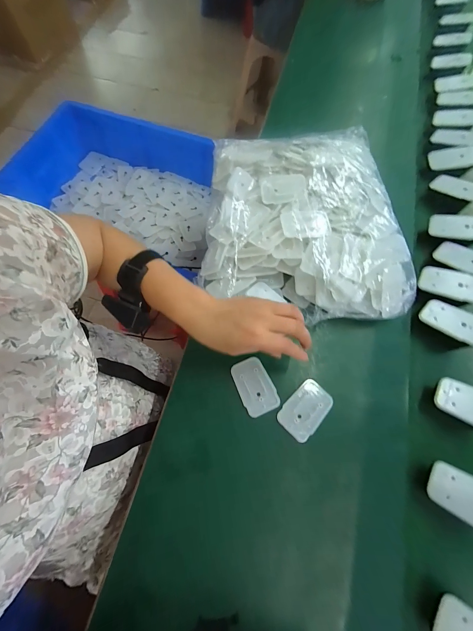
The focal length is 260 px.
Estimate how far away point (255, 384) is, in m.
0.339
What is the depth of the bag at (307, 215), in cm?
39.2
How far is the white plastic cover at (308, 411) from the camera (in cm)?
32.9
